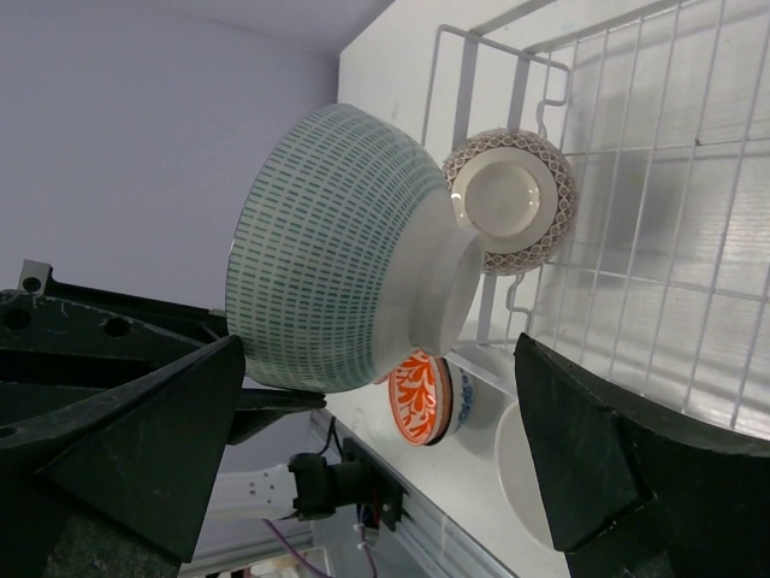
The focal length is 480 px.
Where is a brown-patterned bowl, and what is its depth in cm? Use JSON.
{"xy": [509, 180], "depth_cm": 32.2}
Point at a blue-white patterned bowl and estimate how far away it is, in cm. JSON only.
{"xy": [354, 270], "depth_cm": 14.0}
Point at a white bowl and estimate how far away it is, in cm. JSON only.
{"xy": [517, 476], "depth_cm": 39.8}
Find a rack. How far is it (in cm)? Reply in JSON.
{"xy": [651, 96], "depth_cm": 34.9}
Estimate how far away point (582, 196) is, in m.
0.403
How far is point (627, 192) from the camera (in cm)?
36.5
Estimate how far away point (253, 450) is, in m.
0.961
